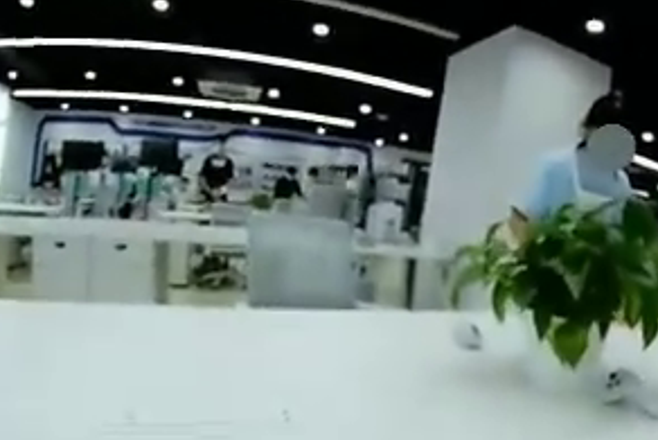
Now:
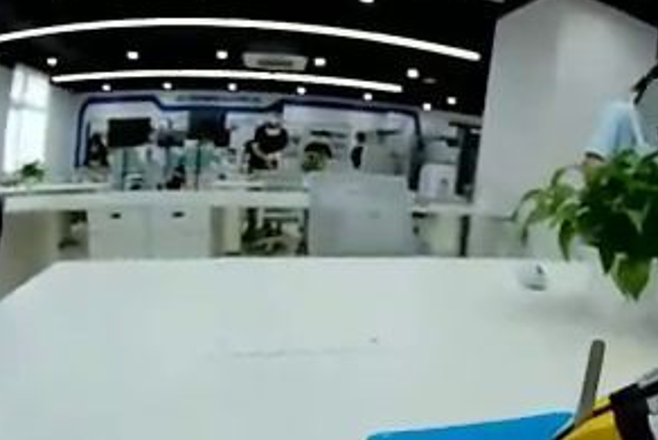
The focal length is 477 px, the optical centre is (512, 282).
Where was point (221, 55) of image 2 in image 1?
[178, 81]
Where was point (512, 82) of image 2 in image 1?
[462, 120]
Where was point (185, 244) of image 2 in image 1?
[127, 280]
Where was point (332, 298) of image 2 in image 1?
[252, 361]
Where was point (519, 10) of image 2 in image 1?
[471, 47]
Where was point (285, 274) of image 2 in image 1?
[209, 328]
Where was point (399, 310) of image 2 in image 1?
[321, 376]
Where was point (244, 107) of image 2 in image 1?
[198, 135]
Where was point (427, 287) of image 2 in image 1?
[354, 348]
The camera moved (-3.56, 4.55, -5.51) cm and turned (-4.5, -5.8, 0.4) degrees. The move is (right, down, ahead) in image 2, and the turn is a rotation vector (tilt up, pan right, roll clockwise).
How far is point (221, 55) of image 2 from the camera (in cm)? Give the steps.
In image 1: (178, 81)
Lens distortion: too large to triangulate
Depth ≈ 418.7 cm
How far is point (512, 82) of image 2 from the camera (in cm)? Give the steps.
In image 1: (462, 120)
Lens distortion: too large to triangulate
Depth ≈ 339.6 cm
